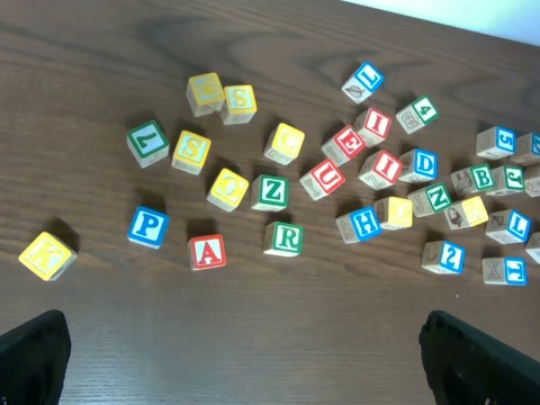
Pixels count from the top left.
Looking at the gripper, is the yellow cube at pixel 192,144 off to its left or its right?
Going by the photo, left.
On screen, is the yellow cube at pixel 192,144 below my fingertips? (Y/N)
N.
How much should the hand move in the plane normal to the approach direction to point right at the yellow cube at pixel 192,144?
In the tool frame, pointing the fingers straight at the yellow cube at pixel 192,144 calls for a shift of 4.7 centimetres to the left and 3.2 centimetres down.
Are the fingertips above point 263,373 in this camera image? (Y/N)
Y.
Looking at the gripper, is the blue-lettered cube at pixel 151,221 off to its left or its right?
Going by the photo, left.
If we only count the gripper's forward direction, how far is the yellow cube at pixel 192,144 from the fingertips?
Still 26.9 centimetres.
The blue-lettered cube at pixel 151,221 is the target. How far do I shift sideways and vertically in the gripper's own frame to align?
Shift 8.1 centimetres to the left and 8.6 centimetres down.
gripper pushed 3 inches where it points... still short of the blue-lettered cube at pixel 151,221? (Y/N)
Y
